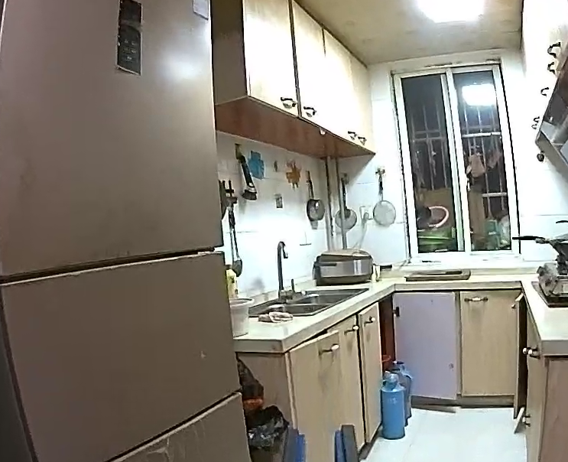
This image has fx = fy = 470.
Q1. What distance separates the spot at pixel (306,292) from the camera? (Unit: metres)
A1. 2.63 m

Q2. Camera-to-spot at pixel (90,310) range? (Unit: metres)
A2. 0.75 m

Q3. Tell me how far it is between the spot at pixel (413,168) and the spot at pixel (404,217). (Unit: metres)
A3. 0.37 m

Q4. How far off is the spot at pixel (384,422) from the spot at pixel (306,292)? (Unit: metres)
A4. 0.84 m

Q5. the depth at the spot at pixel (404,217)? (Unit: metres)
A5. 3.18 m

